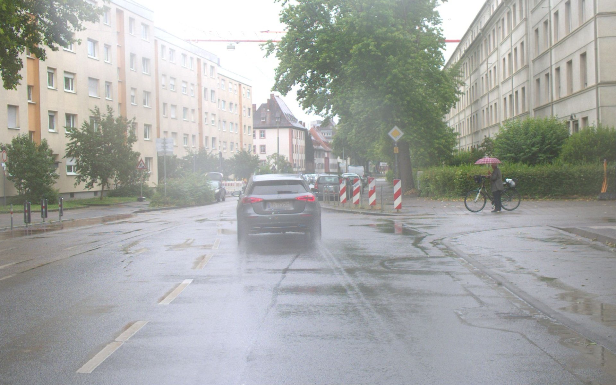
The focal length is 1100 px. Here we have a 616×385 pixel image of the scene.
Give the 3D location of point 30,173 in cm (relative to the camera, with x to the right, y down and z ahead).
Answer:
(-1600, -88, 6381)

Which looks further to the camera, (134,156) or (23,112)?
(134,156)

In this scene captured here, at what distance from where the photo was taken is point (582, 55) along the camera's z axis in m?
54.2

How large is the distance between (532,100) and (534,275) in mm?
59070

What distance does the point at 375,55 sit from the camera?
205 feet

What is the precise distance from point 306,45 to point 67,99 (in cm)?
1725

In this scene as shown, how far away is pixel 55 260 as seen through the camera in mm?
19919

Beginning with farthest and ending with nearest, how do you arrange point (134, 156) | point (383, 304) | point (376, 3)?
point (134, 156), point (376, 3), point (383, 304)

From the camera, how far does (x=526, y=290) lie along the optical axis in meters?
14.5

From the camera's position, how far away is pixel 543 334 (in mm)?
10959

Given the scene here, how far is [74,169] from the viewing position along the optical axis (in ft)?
238

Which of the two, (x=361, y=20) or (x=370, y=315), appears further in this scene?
(x=361, y=20)

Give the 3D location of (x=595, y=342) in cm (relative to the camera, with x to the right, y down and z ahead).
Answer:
(270, 143, 1027)

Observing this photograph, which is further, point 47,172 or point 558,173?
point 47,172

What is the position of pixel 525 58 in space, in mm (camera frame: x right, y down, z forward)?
(15437, -9107, 77393)

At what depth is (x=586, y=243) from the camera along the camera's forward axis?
69.3 feet

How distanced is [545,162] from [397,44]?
1831 cm

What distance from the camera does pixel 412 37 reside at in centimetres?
6122

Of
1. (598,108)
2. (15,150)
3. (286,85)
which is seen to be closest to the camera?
(598,108)

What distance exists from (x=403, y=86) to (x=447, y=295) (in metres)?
26.9

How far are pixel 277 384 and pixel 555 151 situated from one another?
128 feet

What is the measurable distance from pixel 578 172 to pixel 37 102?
36.8m

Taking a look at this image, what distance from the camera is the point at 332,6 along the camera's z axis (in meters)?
64.5
